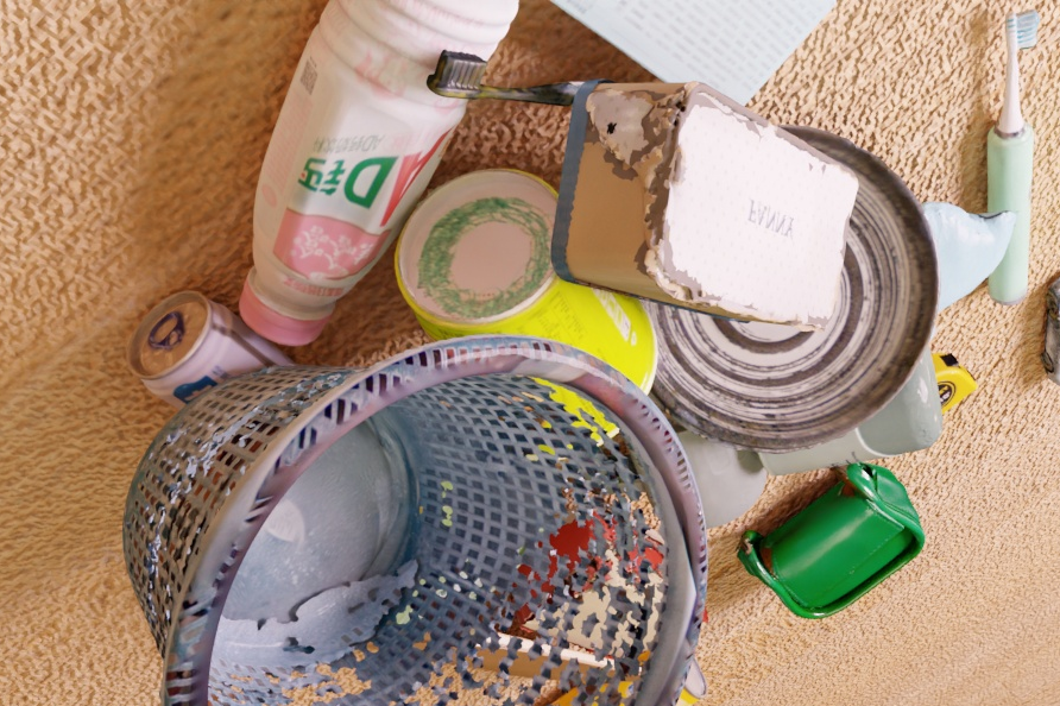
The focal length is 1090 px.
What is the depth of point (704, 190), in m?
0.47
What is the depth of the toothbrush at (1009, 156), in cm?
65.8
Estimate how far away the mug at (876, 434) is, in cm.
67.8
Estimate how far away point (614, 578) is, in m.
0.73
